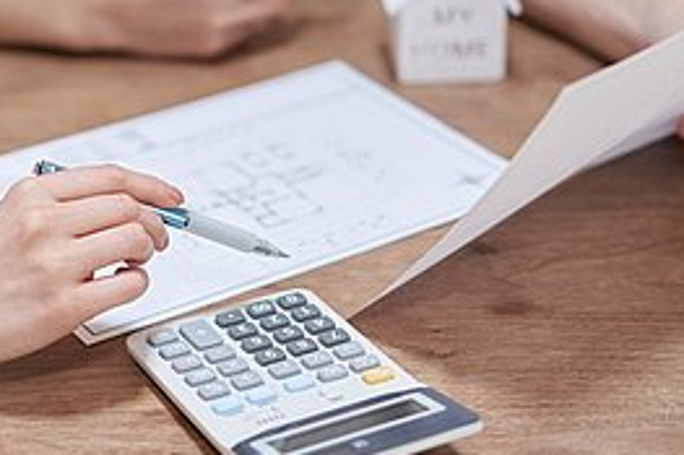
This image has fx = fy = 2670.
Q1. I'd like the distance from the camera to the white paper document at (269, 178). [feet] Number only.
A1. 4.4

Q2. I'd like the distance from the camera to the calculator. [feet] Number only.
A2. 3.7

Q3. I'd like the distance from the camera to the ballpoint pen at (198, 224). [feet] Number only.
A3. 4.0

